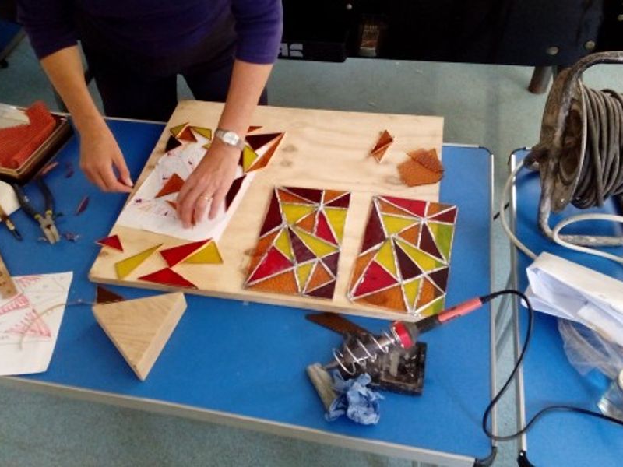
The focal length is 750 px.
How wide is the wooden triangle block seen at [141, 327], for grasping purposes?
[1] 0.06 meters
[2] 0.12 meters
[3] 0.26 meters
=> 2
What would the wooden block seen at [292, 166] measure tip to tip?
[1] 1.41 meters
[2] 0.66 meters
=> 2
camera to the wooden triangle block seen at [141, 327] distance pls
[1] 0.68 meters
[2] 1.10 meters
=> 2
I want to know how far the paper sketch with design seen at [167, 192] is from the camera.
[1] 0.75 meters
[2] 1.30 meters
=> 2
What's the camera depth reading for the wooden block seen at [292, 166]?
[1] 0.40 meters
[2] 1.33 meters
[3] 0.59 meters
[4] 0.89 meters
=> 2
